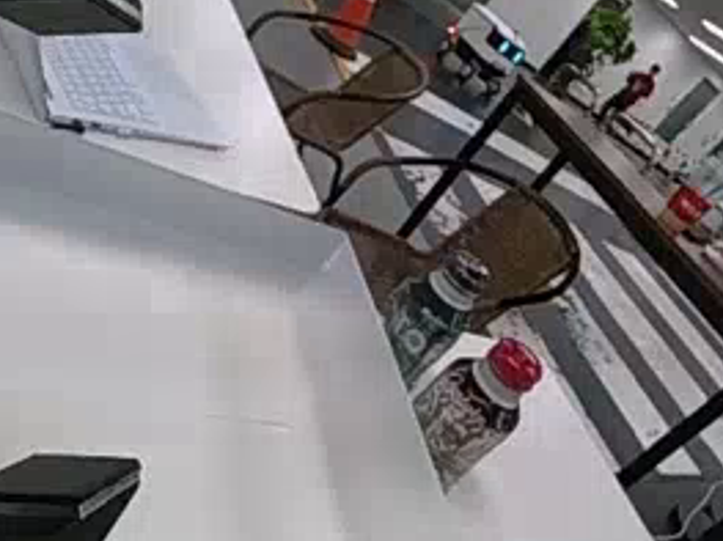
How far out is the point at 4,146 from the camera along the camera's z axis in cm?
37.6

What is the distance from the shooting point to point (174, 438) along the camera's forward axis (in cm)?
36.2

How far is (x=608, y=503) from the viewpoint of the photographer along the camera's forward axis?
0.556m

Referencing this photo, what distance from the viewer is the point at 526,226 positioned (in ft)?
4.942

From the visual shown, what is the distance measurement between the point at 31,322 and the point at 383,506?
0.753ft

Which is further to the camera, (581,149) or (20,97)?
(581,149)

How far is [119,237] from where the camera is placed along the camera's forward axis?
436mm

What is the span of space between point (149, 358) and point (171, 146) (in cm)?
48.0

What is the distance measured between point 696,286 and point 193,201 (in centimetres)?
96.2

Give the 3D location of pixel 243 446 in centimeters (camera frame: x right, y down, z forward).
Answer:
(-7.2, 10.9, 38.4)

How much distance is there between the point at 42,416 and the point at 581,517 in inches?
17.09

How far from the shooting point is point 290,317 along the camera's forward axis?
0.492 metres

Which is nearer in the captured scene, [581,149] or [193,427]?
[193,427]

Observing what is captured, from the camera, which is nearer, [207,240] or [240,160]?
[207,240]

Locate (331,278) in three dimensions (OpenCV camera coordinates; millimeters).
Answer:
(-23, 6, 493)

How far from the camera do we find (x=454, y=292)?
46.6 centimetres

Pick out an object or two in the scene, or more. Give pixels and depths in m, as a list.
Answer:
- laptop (97, 83): 0.790 m

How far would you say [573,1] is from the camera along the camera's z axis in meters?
8.322
